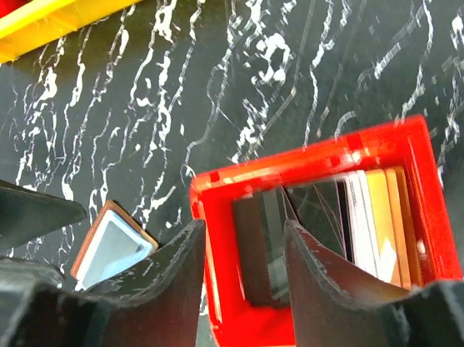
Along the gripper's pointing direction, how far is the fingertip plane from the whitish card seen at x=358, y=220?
4.7 centimeters
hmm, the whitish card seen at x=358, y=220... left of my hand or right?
Right
